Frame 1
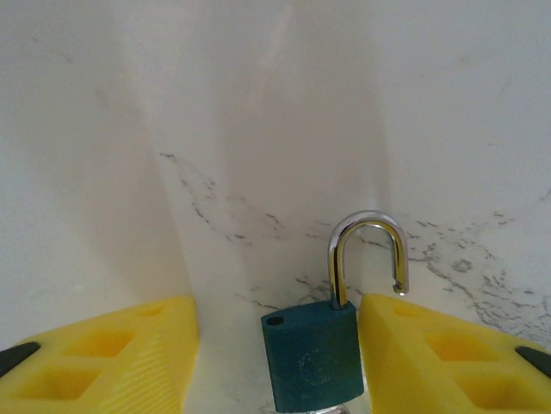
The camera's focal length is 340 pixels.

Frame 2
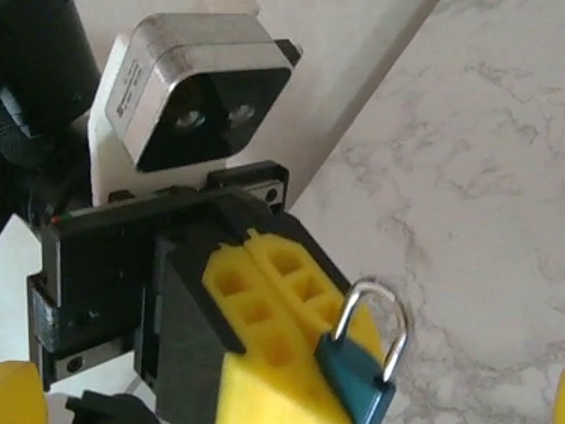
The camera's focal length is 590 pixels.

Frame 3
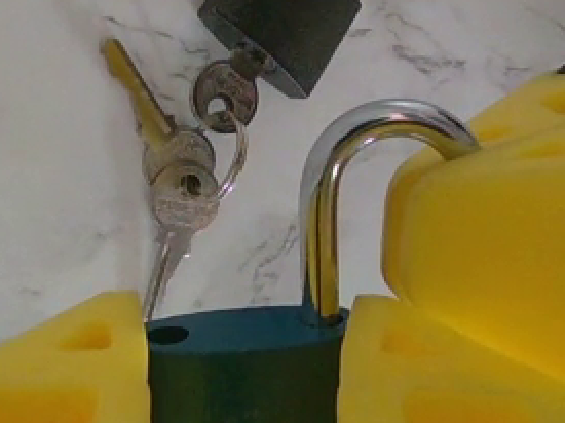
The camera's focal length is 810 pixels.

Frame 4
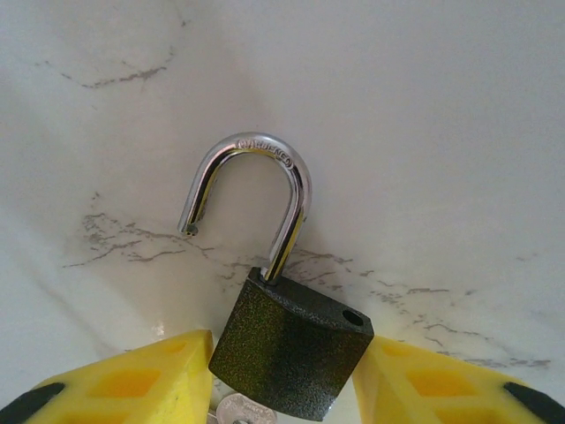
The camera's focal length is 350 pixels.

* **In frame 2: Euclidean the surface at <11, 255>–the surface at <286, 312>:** 23 inches
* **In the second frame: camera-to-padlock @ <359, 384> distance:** 6 inches
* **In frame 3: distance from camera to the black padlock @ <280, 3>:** 7 inches
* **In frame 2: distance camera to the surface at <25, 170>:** 10 inches
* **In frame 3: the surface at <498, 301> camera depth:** 3 inches
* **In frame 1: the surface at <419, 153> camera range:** 4 inches
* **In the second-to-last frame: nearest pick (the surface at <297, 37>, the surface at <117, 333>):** the surface at <117, 333>
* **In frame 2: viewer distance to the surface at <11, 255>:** 27 inches
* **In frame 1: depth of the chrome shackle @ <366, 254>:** 4 inches
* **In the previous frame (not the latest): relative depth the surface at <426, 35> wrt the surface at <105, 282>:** 2 inches
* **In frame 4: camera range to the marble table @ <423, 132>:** 3 inches
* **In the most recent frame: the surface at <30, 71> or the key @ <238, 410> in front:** the surface at <30, 71>
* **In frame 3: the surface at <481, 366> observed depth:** 3 inches
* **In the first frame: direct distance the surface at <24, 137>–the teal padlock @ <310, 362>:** 3 inches
